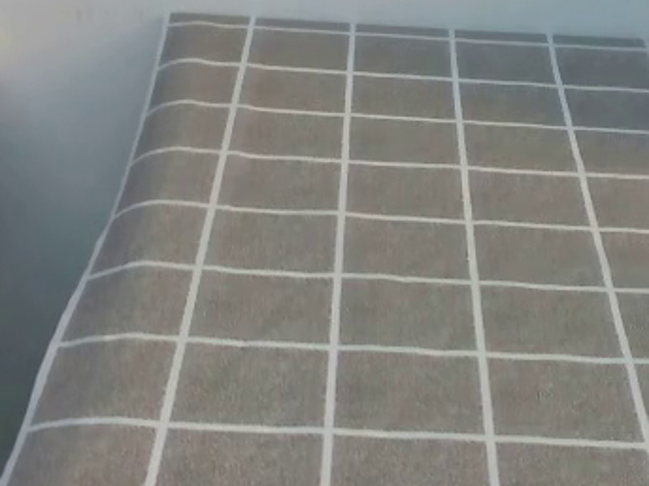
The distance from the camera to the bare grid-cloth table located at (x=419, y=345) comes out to 14.5 inches.
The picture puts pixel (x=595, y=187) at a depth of 17.6 inches.
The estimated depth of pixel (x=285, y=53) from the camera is 21.0 inches.
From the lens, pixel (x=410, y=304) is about 15.2 inches away.
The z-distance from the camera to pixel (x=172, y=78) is 20.1 inches.
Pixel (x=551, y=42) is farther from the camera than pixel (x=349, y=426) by 8.4 inches.
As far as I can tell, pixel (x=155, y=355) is 14.2 inches from the camera.
